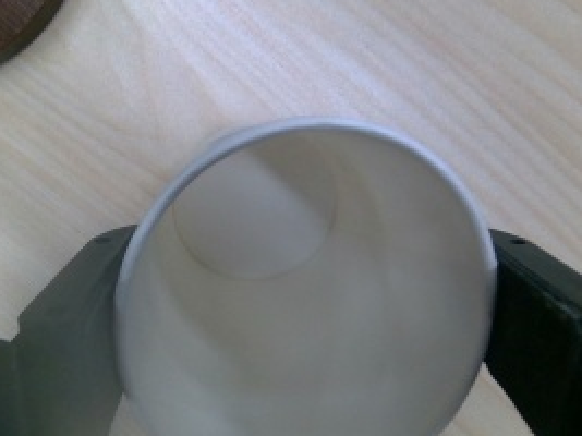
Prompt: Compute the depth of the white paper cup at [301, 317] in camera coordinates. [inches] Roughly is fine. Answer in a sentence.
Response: The distance from the camera to the white paper cup at [301, 317] is 5 in.

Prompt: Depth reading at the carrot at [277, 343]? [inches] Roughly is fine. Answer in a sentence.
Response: I don't see any carrot in this image.

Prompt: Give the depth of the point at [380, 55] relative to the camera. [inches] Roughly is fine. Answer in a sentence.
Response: The point at [380, 55] is at a depth of 6 in.

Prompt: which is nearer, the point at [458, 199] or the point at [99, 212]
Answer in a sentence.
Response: Of the point at [458, 199] and the point at [99, 212], the lower depth value goes to the point at [458, 199].

